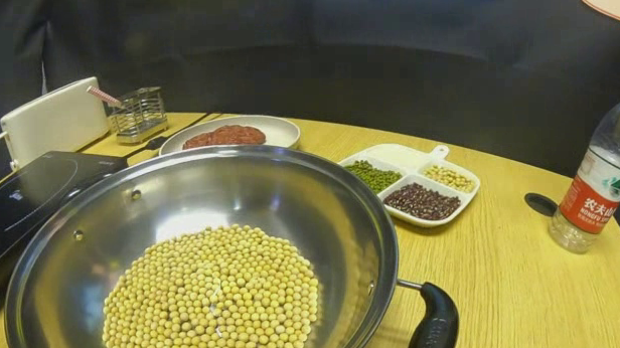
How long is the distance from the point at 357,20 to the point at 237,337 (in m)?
0.574

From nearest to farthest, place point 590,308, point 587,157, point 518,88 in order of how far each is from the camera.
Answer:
point 590,308
point 587,157
point 518,88

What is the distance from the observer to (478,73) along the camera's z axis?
48.3 centimetres

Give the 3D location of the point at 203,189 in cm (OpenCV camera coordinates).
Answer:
(-10.1, 1.3, 29.7)

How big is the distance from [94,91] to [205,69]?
0.873 feet

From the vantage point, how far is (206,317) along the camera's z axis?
19.7cm

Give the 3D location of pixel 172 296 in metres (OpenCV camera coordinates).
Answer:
(-0.107, 0.097, 0.212)

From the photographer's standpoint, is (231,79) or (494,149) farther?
(231,79)

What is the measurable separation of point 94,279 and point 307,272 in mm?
183

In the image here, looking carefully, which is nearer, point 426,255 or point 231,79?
point 426,255

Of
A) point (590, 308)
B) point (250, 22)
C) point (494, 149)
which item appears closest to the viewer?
point (590, 308)

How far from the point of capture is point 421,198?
1.146ft

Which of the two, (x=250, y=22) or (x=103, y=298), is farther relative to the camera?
(x=250, y=22)

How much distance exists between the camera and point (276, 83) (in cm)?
65.0

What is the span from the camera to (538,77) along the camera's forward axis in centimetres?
43.3

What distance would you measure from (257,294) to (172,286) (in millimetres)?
70

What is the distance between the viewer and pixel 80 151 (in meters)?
0.571

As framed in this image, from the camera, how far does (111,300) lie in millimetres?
205

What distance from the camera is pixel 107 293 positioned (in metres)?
0.212

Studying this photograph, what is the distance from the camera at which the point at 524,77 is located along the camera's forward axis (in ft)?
1.465

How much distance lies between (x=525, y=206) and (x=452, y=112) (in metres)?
0.246

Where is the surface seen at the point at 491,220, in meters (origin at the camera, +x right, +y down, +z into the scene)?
(0.210, 0.051, 0.330)

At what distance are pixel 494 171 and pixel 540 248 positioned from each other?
0.201m
